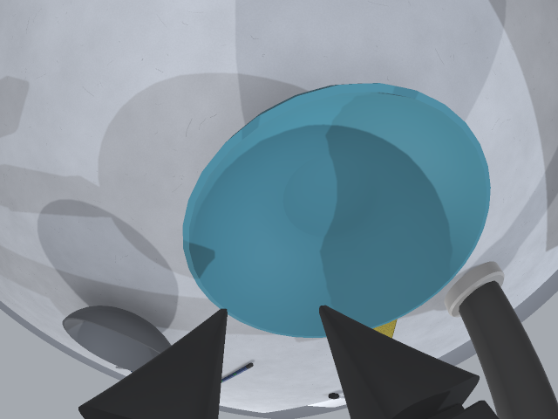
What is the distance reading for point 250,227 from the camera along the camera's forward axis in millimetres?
163

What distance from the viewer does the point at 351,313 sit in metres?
0.174

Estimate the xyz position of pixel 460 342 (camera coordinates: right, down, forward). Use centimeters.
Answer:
(39.4, 27.7, 38.5)

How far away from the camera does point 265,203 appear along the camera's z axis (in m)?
0.163

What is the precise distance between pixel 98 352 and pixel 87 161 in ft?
1.021

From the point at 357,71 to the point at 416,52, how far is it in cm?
4.1

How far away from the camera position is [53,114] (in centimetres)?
11.9

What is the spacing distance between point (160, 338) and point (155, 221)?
6.28 inches

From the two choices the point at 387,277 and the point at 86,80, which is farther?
the point at 387,277

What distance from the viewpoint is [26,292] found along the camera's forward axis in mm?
266

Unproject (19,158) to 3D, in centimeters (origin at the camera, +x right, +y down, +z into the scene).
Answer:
(-22.8, -4.6, 13.2)

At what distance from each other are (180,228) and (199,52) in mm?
126

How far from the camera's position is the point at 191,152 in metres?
0.146

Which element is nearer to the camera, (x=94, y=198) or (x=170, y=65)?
(x=170, y=65)

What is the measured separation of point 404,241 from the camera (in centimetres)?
16.8

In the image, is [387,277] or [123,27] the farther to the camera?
[387,277]

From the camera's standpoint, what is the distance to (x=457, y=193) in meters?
0.123
